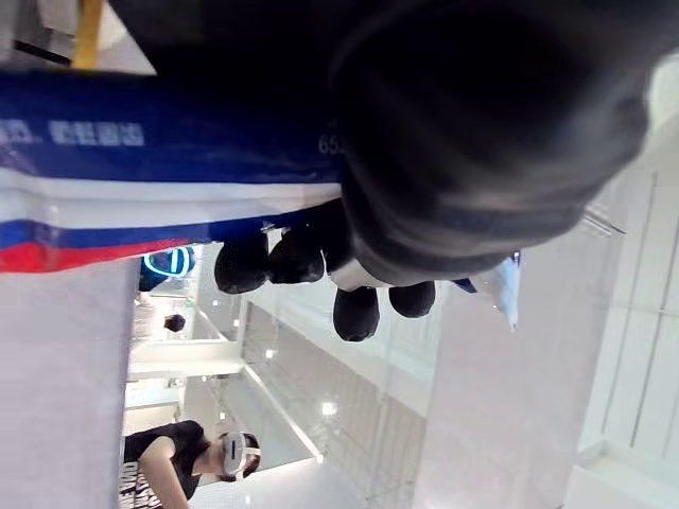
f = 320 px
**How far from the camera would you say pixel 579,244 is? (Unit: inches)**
The depth is 41.7 inches.

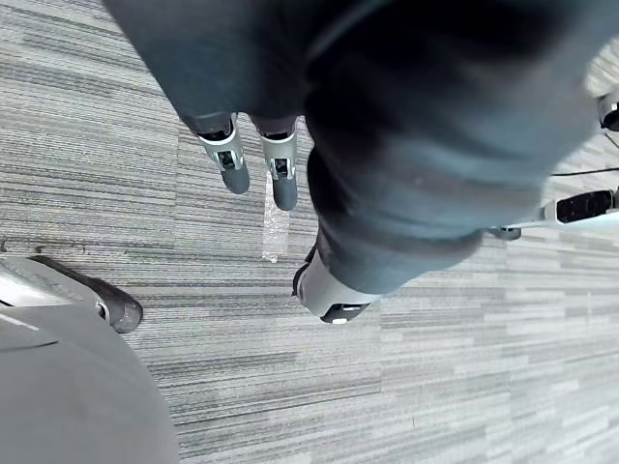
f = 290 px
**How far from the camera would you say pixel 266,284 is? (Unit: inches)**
The depth is 23.4 inches.

